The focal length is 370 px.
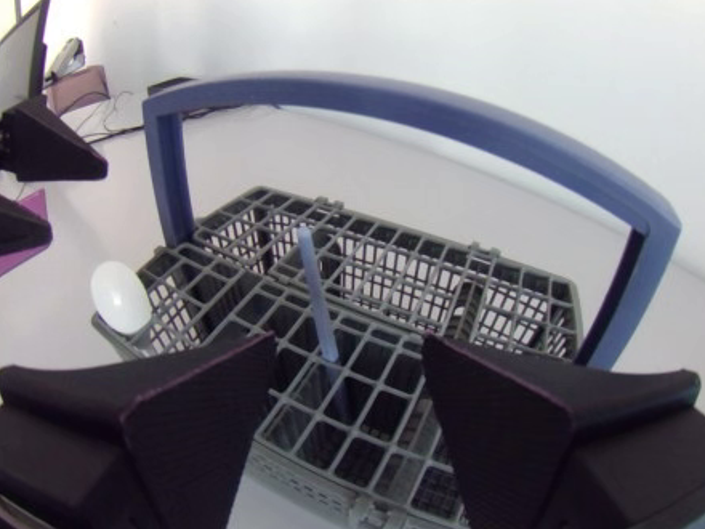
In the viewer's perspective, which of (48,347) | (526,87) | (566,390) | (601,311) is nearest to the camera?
(566,390)

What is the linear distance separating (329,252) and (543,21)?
1.485 ft

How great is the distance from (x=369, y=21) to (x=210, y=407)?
650 millimetres

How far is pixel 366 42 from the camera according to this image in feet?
1.844

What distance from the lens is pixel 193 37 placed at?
859 millimetres

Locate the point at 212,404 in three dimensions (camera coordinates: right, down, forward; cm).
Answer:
(-3.0, 3.1, 7.1)

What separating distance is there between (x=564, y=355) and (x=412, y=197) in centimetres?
35.1

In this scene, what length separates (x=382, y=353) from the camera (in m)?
0.152

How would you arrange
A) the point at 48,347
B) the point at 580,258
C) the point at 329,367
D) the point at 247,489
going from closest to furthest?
the point at 329,367 → the point at 247,489 → the point at 48,347 → the point at 580,258

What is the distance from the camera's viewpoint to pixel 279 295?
17.6 cm

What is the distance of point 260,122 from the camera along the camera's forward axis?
2.282 ft

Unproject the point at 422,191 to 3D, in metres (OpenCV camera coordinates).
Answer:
(0.095, -0.099, 0.484)

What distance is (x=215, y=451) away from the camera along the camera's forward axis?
7.0cm

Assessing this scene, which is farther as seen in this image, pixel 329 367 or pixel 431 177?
pixel 431 177

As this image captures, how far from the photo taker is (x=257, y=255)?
7.58 inches

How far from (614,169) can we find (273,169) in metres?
0.504

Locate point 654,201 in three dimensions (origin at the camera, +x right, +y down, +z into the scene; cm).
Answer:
(8.1, -1.6, 7.1)

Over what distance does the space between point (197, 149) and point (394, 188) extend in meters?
0.365

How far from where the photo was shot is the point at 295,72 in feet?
0.342

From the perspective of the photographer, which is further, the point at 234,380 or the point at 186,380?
the point at 234,380

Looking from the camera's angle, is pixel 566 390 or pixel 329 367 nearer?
pixel 566 390

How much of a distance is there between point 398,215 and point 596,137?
12.22 inches

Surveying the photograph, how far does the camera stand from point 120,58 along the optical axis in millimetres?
1259
